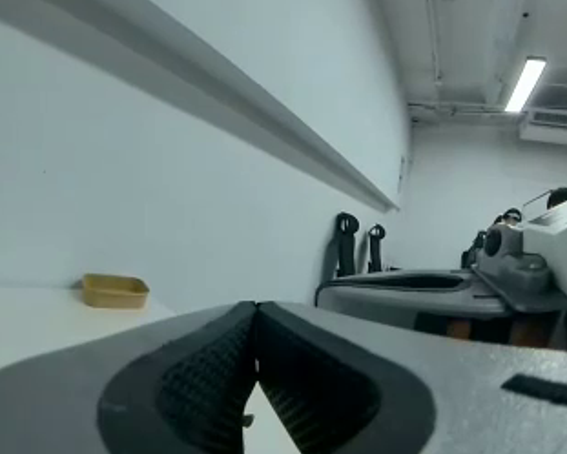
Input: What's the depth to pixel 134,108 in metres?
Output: The camera is 0.69 m from pixel 134,108.
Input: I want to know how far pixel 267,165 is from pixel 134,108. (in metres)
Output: Estimated: 0.75 m.
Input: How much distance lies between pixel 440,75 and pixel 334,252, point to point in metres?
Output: roughly 2.82 m
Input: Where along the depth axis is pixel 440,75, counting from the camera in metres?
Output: 3.09 m or so.
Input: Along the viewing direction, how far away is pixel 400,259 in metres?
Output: 5.00 m, roughly.
